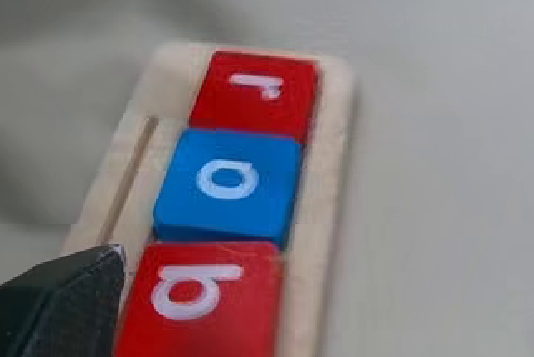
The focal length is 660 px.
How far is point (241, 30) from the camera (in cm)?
20.8
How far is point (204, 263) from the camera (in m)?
0.142
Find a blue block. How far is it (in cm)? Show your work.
Location: (231, 185)
Edge pixels: (164, 182), (296, 195)
Size in pixels = sqrt((296 - 164)^2 + (195 - 182)^2) = 133 px
Real size: about 3.2 cm
Depth = focal length * real size / size in pixels = 660 * 3.2 / 133 = 15.9 cm
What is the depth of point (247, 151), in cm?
16.6
